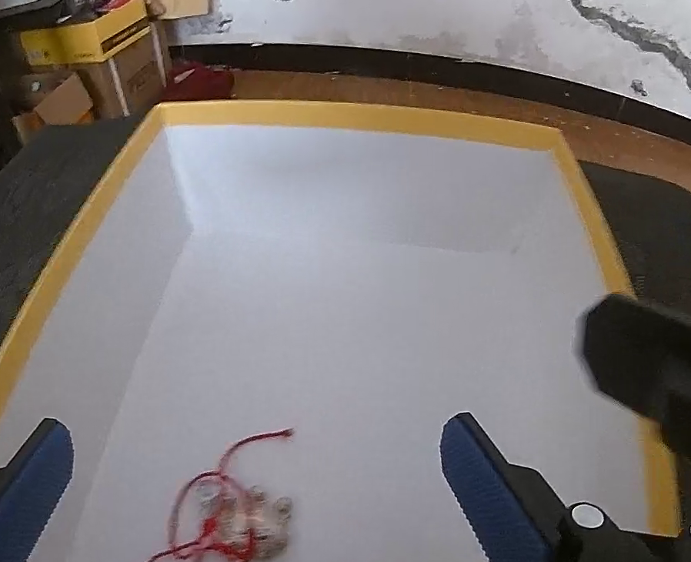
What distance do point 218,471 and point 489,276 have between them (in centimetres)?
21.1

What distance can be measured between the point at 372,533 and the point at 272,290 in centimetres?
16.2

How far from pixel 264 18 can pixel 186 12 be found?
269 mm

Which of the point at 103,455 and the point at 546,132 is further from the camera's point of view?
the point at 546,132

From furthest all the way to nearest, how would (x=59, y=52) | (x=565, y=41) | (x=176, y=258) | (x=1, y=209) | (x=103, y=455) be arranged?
(x=565, y=41) → (x=59, y=52) → (x=1, y=209) → (x=176, y=258) → (x=103, y=455)

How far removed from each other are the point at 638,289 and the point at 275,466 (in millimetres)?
301

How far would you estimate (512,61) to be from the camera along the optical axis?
139.3cm

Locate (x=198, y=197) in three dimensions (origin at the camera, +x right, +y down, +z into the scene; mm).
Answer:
(-98, -57, 306)

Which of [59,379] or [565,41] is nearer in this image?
[59,379]

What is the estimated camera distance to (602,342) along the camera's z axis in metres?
0.076

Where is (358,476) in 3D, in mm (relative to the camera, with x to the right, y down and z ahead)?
(10, 98, 223)

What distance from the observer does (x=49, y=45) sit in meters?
0.946

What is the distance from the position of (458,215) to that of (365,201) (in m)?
0.062

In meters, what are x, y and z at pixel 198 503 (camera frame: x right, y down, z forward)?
(-0.069, 0.111, 0.206)

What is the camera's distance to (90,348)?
20.1cm

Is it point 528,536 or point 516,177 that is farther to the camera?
point 516,177

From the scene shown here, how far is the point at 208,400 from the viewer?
0.804ft

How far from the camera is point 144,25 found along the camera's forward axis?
1083 mm

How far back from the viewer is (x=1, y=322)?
0.881 feet

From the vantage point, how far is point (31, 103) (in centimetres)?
95.3

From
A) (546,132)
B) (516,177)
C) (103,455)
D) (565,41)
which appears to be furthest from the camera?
(565,41)

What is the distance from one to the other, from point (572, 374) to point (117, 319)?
23.8 centimetres

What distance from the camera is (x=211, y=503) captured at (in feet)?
0.674
